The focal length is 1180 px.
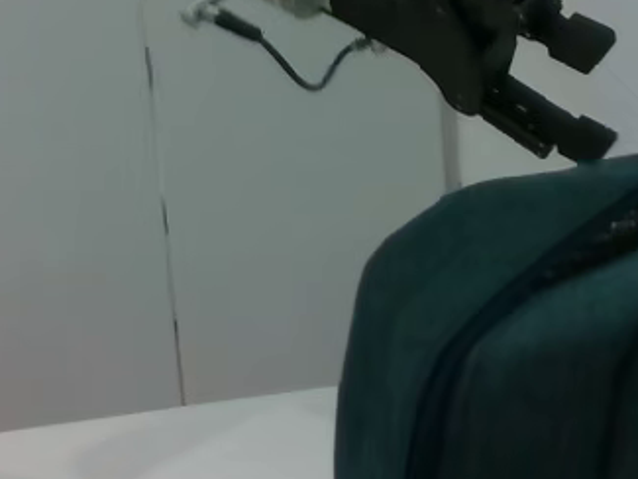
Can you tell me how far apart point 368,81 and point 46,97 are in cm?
40.1

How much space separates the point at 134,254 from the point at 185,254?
6.5 centimetres

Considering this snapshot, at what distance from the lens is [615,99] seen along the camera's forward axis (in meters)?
1.025

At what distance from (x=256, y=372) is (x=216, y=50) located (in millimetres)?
424

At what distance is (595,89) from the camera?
1060mm

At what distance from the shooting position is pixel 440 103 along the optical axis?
4.869 ft

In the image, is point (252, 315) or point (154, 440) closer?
point (154, 440)

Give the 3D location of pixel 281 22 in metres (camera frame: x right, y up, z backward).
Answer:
(-0.046, 0.268, -1.453)

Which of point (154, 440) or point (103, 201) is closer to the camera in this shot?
point (154, 440)

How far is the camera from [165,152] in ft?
4.883

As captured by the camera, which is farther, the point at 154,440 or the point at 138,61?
the point at 138,61

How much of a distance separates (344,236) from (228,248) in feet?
0.490

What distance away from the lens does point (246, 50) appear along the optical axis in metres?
1.461

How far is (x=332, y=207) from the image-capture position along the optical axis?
151.4cm

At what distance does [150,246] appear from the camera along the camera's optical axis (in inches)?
59.89

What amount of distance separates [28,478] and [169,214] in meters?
0.843

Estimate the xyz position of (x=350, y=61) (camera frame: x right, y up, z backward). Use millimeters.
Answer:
(39, 222, -1469)

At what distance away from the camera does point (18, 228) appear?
150.7cm

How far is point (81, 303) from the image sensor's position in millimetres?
1537

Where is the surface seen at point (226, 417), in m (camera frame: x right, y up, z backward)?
(-0.059, -0.113, -0.764)

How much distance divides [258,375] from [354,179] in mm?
290
